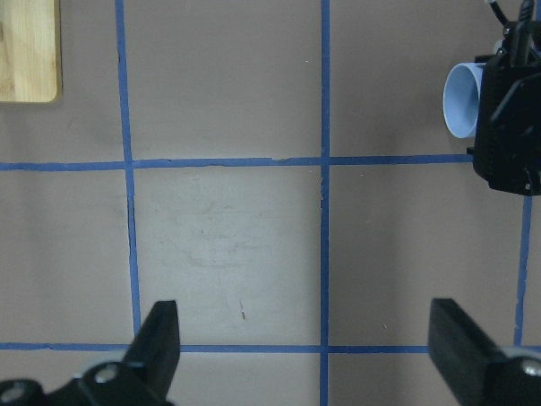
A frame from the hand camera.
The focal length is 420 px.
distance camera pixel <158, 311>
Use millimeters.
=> I'd say 134 mm.
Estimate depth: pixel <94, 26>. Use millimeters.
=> 493 mm, roughly.
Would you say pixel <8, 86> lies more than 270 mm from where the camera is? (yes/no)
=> yes
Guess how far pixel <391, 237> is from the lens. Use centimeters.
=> 50.7 cm.
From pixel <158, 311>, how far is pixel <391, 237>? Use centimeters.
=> ~41.6 cm
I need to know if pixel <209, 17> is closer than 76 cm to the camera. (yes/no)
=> yes
